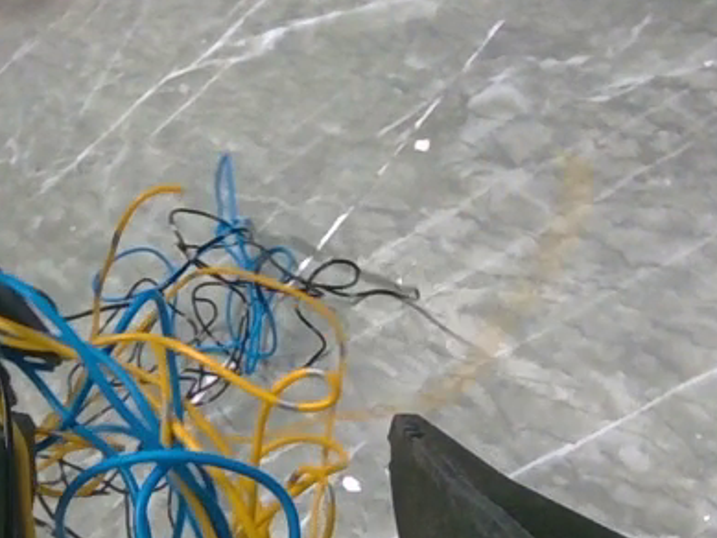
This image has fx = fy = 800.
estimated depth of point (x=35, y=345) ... 144 millimetres.
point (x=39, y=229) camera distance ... 453 millimetres.
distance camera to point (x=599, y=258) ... 291 millimetres.
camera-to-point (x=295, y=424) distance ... 321 millimetres.
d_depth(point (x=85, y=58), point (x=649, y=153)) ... 196 millimetres.
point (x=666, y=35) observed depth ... 314 millimetres.
